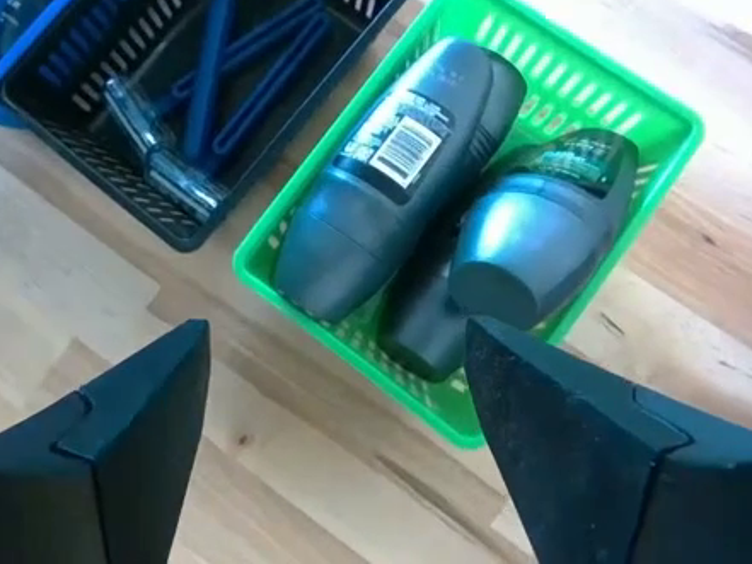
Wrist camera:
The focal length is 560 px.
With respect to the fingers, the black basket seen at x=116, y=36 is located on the left.
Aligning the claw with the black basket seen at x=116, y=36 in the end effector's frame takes 9.8 centimeters to the left and 6.2 centimeters up.
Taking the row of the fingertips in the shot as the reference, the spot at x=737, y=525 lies below it.
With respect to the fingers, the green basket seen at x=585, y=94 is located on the right.
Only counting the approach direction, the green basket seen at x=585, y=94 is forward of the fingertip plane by 14.2 centimeters.
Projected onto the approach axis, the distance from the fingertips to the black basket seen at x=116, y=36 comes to 18.7 centimeters.
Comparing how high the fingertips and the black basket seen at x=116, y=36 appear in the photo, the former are lower.
